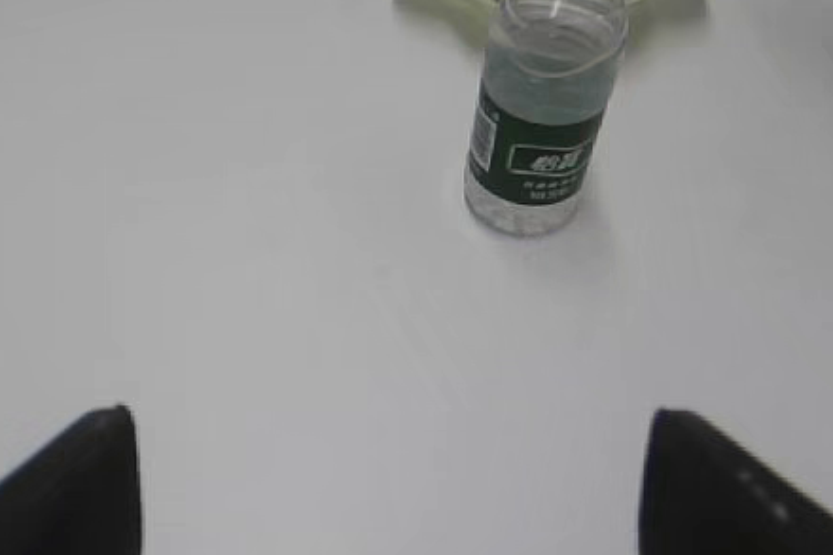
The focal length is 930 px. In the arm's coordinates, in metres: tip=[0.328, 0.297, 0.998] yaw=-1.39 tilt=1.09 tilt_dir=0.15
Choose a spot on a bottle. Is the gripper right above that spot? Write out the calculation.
Bottle: pixel (538, 71)
Spot straight below the gripper: below the picture
Gap right in the picture ≈ 0.073 m
Gap up in the picture ≈ 0.248 m
Picture right, in the arm's axes = (cos(yaw), sin(yaw)) = (cos(-1.39), sin(-1.39)) = (0.180, -0.984)
Picture up, in the arm's axes = (-sin(yaw), cos(yaw)) = (0.984, 0.180)
Move = gap right * picture right + gap up * picture up = 0.073 * (0.180, -0.984) + 0.248 * (0.984, 0.180) = (0.257, -0.027) m
Goal = tip + move = (0.328, 0.297) + (0.257, -0.027) = (0.585, 0.270) m
Length of the move = sqrt(0.257^2 + (-0.027)^2) = 0.258 m
Lined up (within 0.02 m)? 0.258 >= 0.02, so no
